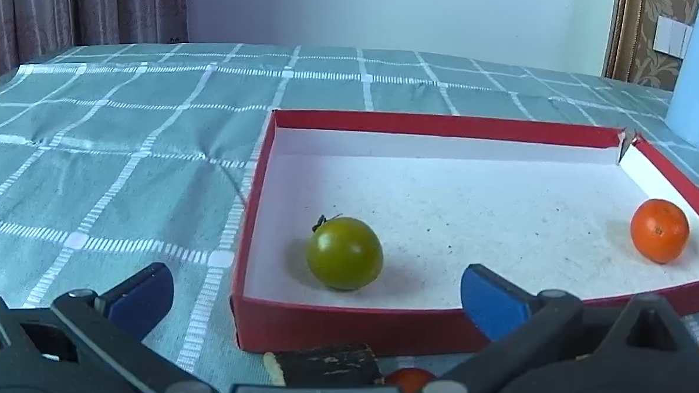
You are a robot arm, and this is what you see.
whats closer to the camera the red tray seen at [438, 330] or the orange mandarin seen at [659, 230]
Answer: Pretty sure it's the red tray.
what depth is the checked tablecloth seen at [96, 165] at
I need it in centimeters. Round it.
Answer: That's 30 centimeters.
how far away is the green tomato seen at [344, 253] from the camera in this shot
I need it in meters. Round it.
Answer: About 0.19 meters from the camera.
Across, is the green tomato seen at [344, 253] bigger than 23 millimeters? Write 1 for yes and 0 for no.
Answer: 1
